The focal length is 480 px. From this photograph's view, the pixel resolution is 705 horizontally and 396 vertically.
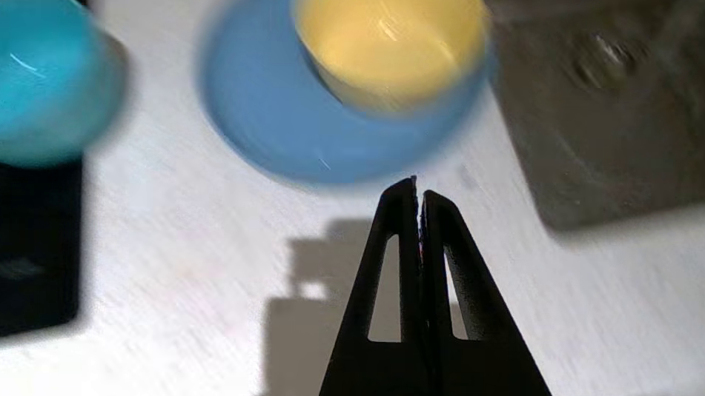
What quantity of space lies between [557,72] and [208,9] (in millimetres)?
271

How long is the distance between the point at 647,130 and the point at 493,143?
4.32 inches

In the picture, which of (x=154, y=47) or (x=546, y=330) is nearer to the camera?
(x=546, y=330)

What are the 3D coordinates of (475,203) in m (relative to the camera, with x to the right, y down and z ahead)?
(0.081, 0.003, 0.311)

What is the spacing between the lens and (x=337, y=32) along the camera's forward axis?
35.2 centimetres

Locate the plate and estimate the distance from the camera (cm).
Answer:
(263, 116), 33.3 cm

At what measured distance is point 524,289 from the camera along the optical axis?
0.935 ft

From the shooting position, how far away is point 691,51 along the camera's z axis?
0.359 meters

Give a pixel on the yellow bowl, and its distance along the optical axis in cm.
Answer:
(391, 24), 36.0 cm

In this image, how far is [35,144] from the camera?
11.37 inches

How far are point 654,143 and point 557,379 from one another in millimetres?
179

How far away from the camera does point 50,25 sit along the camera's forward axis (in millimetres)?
337

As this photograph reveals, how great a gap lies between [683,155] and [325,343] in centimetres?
27.0

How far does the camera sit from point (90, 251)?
304 millimetres

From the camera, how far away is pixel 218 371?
0.893 feet

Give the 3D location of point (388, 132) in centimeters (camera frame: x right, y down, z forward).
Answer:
(2.5, -4.5, 32.7)

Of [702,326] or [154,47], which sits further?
[154,47]

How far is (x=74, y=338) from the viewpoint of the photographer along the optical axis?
11.13 inches
